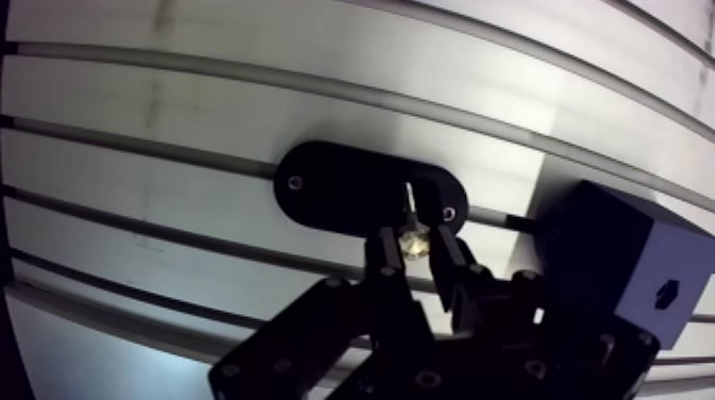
What's the depth to the black oval plate @ (x=341, y=186) (meters)?
~0.207 meters.
Estimate the camera's range to the spot at pixel (x=688, y=264). (Unit: meters)
~0.160 meters.
Estimate depth: the slotted table @ (x=213, y=105). (Unit: meters)
~0.203 meters.
What's the distance to the spot at pixel (x=607, y=103) from the camera position (meters)?
~0.202 meters.
